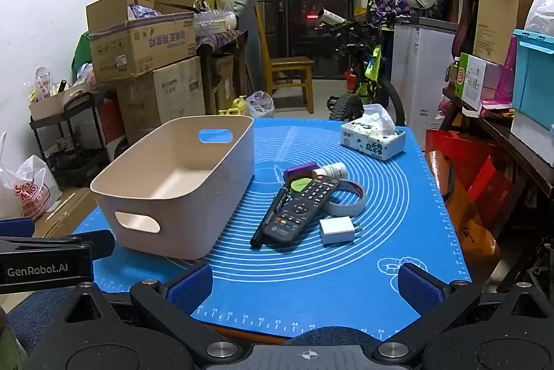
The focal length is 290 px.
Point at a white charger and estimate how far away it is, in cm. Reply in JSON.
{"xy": [337, 231], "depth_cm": 41.7}
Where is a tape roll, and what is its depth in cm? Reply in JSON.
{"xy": [350, 199], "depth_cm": 51.9}
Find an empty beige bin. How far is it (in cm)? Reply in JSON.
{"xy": [175, 182], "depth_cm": 57.3}
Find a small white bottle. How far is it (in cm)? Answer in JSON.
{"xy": [332, 170], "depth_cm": 54.1}
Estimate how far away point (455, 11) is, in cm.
172.5
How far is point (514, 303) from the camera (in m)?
0.068
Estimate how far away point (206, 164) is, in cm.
60.9
